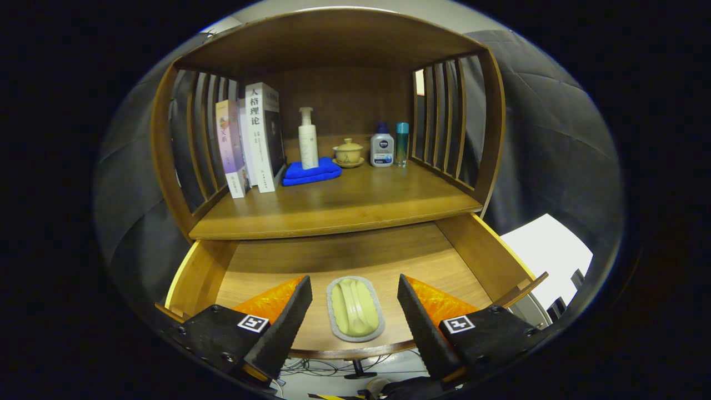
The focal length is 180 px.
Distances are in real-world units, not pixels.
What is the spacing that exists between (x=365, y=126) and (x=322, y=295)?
1.642ft

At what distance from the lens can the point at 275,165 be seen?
36.7 centimetres

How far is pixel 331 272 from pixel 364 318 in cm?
11.8

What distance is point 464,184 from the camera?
0.330 meters

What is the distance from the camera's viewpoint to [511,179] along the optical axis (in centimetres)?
66.9

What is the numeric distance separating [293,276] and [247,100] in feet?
1.267

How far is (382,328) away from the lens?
0.660ft

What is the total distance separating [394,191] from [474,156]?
77.6 cm

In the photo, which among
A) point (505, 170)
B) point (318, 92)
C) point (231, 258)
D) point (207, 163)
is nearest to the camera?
point (207, 163)

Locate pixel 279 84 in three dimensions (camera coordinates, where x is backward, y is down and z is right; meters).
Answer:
(-0.359, -0.400, -0.230)

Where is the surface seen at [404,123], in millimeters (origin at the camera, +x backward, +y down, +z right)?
(-415, -248, 115)

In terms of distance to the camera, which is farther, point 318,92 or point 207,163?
point 318,92

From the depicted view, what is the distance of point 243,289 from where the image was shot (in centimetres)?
25.0

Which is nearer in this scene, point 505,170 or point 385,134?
point 385,134

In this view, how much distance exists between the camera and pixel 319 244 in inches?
14.45

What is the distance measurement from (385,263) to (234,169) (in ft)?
1.180

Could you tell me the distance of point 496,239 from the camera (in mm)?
224

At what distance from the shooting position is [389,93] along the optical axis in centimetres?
43.7

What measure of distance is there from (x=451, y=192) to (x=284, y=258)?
367mm

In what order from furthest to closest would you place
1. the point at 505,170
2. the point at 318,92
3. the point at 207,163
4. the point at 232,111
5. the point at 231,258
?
the point at 505,170
the point at 318,92
the point at 231,258
the point at 207,163
the point at 232,111

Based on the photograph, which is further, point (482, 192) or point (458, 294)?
point (482, 192)

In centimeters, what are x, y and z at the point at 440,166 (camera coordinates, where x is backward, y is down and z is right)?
(-41.8, -11.7, 20.1)

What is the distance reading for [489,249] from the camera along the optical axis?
241 mm
